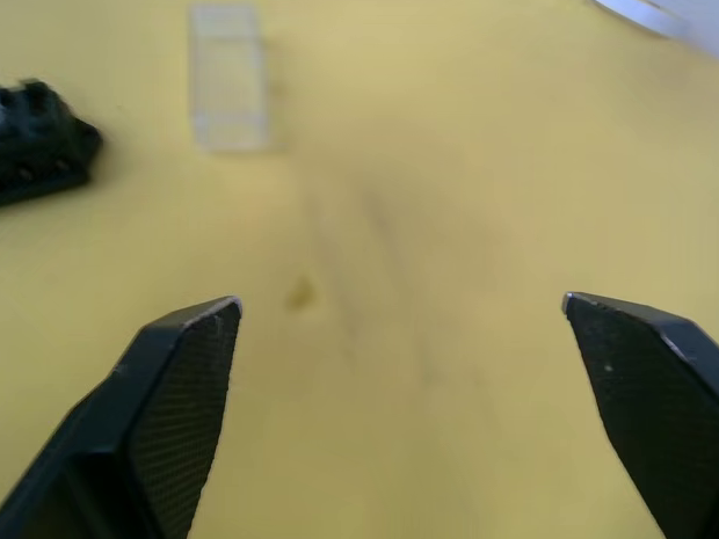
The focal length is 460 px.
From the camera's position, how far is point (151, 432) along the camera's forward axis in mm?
61

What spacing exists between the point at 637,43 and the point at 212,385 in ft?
1.38

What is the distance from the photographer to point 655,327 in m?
0.07

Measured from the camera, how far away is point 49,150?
0.19m

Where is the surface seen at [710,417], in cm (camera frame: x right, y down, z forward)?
(4.8, 2.0, 6.1)

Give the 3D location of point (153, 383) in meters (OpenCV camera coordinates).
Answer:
(-0.028, 0.016, 0.063)

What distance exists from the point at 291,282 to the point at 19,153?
0.401 ft

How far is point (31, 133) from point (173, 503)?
183 millimetres

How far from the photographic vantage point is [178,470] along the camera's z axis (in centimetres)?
6.7

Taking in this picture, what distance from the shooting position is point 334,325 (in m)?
0.19

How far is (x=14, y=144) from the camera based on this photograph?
7.15 inches

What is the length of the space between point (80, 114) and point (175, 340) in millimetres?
208

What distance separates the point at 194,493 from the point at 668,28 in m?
0.46

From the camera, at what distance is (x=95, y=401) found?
61 mm

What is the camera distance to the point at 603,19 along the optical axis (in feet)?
1.19

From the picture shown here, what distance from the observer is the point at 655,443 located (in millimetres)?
72

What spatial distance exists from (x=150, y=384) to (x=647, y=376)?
77 mm

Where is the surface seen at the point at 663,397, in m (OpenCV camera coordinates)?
(0.047, 0.020, 0.070)
